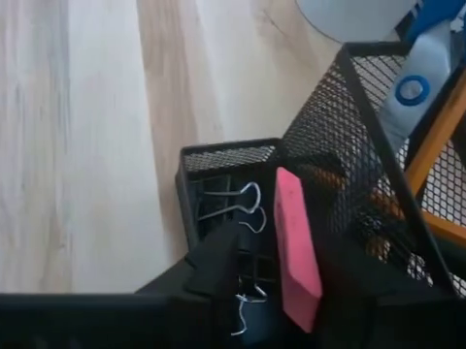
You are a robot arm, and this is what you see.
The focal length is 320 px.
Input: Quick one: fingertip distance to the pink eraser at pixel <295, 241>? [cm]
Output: About 2.1 cm
